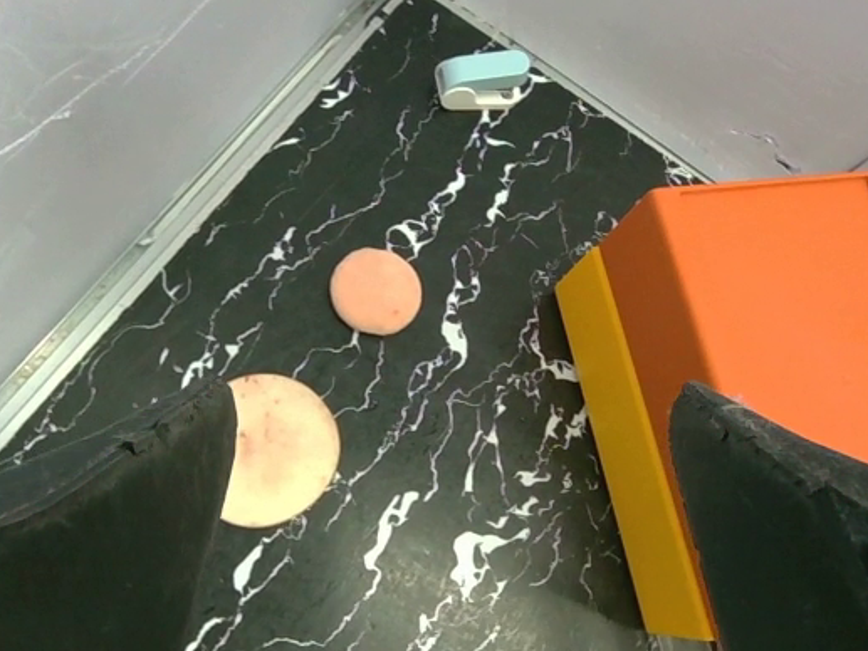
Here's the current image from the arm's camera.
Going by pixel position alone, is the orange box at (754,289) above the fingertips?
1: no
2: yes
2
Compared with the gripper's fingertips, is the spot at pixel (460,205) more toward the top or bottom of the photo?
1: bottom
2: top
2
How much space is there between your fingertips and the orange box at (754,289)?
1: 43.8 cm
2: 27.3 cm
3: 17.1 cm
2
